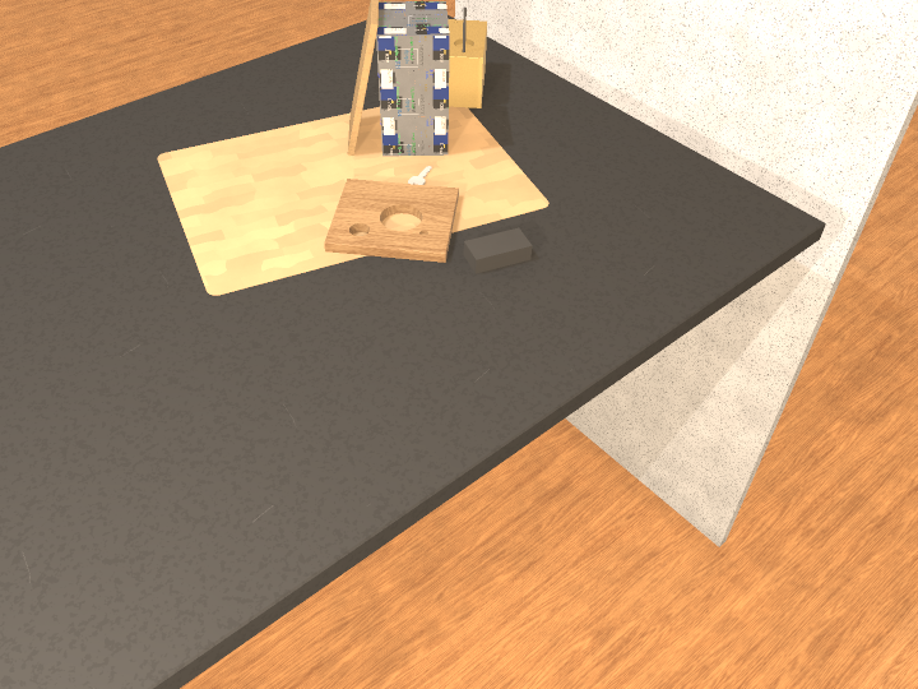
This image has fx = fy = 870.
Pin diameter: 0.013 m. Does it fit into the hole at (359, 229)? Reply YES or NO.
YES

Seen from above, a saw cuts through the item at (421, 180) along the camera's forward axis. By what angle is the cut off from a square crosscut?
64 deg

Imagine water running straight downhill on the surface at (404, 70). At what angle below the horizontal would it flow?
90 deg

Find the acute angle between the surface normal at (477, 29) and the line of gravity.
0 deg

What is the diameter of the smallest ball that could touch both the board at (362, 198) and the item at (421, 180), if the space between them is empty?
0.010 m

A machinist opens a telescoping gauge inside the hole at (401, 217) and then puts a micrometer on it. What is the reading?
0.053 m

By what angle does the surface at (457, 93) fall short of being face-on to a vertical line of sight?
90 deg

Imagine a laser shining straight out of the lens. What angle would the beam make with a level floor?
46 deg

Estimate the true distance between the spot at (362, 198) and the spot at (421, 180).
0.092 m

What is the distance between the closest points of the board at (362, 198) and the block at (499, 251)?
0.019 m

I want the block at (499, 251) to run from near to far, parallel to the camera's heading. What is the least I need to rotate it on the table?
66 deg

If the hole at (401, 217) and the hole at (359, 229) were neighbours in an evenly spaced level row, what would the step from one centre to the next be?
0.055 m

